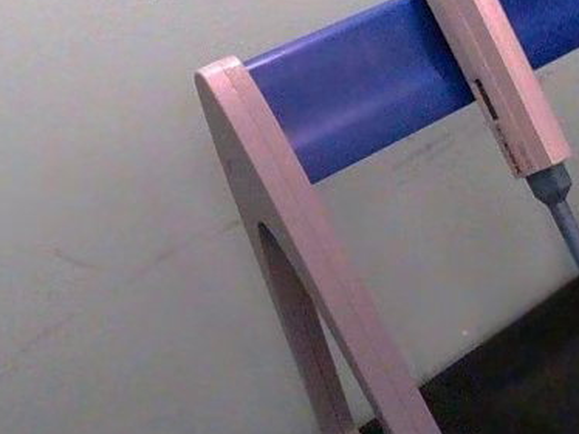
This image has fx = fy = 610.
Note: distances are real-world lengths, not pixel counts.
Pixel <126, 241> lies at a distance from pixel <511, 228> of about 11 inches.
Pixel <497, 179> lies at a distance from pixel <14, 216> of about 13 inches.
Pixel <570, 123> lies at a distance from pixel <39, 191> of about 15 inches.
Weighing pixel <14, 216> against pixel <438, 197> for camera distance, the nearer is pixel <14, 216>.
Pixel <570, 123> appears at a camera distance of 18 inches.
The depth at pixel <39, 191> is 14 inches.
